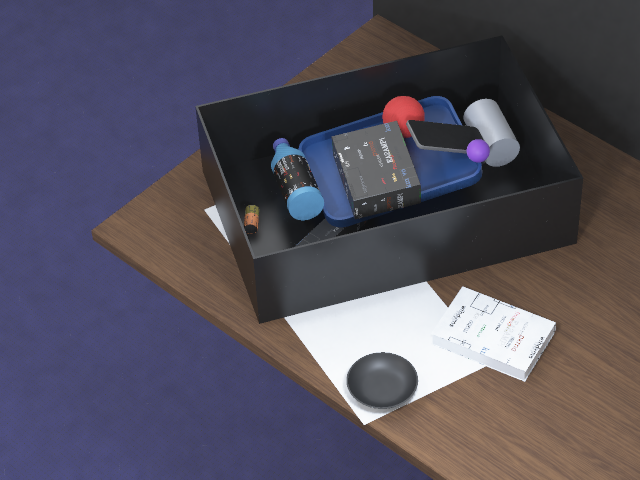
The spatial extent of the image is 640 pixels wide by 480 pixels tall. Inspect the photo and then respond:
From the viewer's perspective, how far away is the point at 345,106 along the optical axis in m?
3.54

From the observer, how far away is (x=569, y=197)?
3301 millimetres

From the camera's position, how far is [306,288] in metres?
3.27

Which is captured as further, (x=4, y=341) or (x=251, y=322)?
(x=4, y=341)

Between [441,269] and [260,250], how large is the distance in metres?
0.34

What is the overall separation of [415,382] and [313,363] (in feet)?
0.61

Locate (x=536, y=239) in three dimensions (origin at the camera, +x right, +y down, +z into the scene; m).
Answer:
(0.388, -0.001, 3.356)

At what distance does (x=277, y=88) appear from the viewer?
11.345 feet

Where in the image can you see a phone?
[442, 136]

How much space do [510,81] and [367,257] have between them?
520 mm

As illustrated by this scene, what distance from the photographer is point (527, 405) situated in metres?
3.15

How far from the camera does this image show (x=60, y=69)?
515.4 cm

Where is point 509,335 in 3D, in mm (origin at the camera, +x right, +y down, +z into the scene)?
(326, 164, 3220)

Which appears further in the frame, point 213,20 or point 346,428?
point 213,20

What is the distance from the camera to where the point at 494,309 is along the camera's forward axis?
3.26 m

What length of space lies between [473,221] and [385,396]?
351 millimetres

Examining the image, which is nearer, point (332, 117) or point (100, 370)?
point (332, 117)

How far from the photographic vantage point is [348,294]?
3.31 metres

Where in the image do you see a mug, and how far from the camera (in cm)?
(493, 131), 346.6 cm
